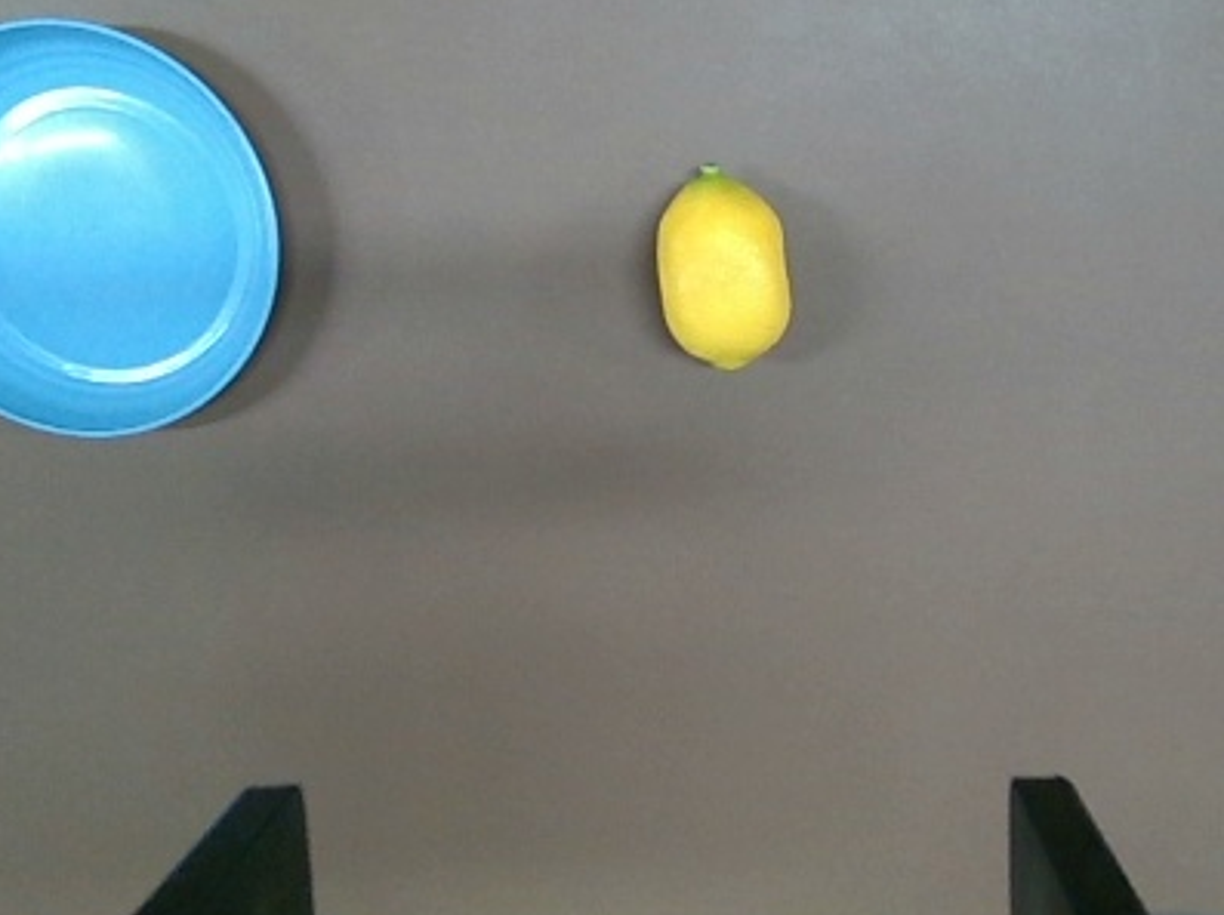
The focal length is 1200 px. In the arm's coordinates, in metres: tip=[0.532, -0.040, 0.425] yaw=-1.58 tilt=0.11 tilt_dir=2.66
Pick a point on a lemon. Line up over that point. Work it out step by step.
Lemon: at (722, 269)
Where the gripper would land: (748, 319)
Gap right in the picture ~ -0.011 m
Gap up in the picture ~ 0.022 m
Picture right, in the arm's axes = (cos(yaw), sin(yaw)) = (cos(-1.58), sin(-1.58)) = (-0.009, -1.000)
Picture up, in the arm's axes = (-sin(yaw), cos(yaw)) = (1.000, -0.009)
Move = gap right * picture right + gap up * picture up = -0.011 * (-0.009, -1.000) + 0.022 * (1.000, -0.009) = (0.022, 0.011) m
Goal = tip + move = (0.532, -0.040) + (0.022, 0.011) = (0.554, -0.029) m
Distance to move = sqrt(0.022**2 + 0.011**2) = 0.025 m
Lined up already (within 0.02 m)? 0.025 >= 0.02, so no
